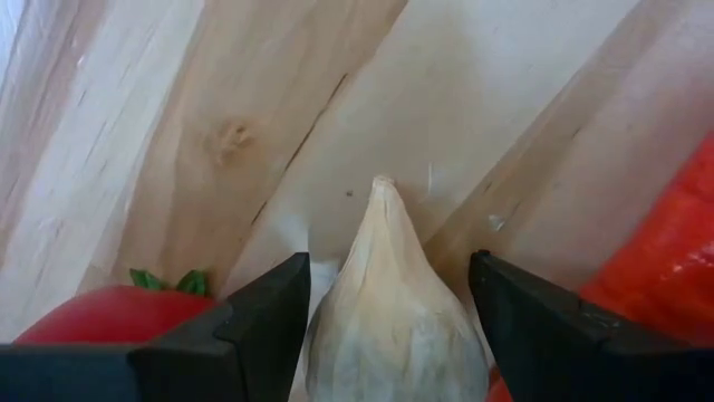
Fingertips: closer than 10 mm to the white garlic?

No.

